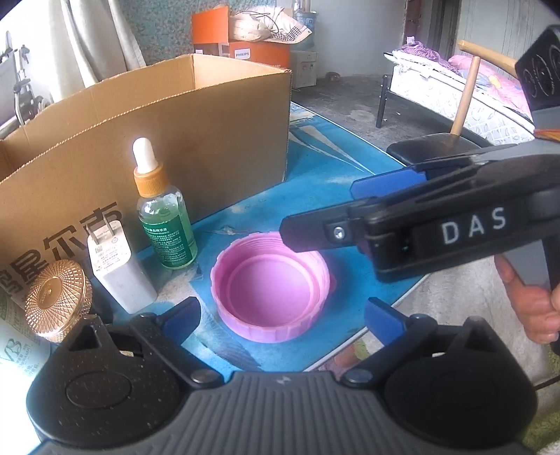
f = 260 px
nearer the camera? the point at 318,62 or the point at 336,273 The point at 336,273.
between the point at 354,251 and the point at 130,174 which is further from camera The point at 354,251.
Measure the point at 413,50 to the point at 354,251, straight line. ~60.8 in.
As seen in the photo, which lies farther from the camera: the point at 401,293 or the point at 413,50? The point at 413,50.
